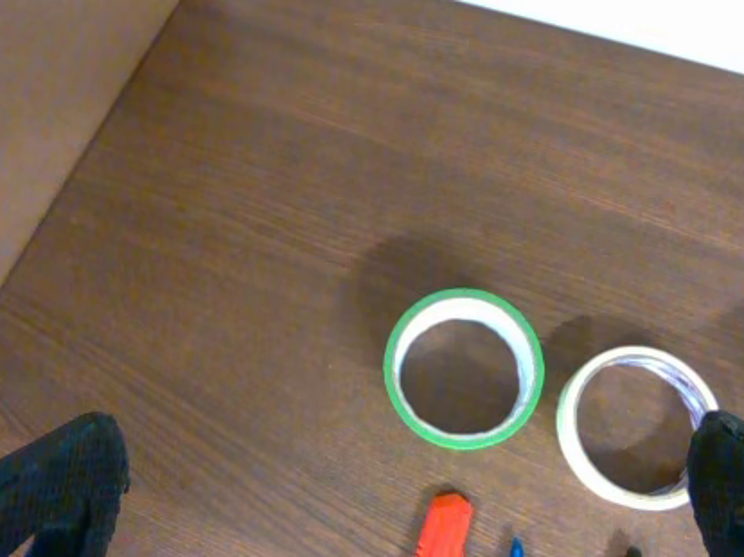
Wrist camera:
whats the distance gripper tips -> the white tape roll at (653, 360)
Measure in mm. Return JSON. Answer: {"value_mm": 302}
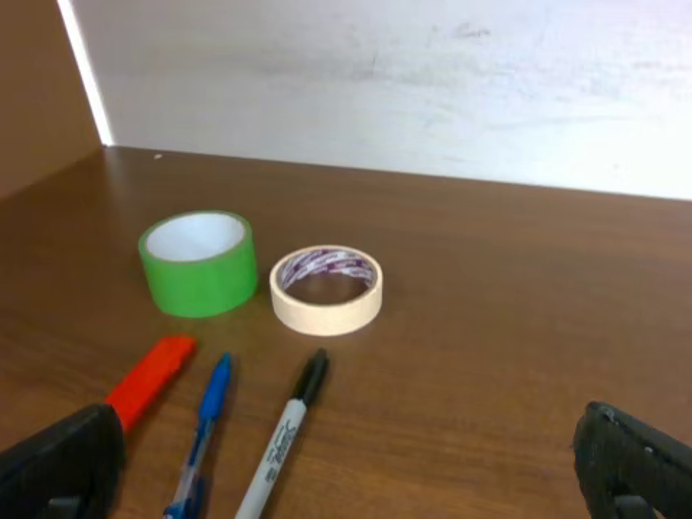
whats the distance gripper tips -> the white tape roll at (316, 319)
Measure in mm. Return JSON. Answer: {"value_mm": 249}
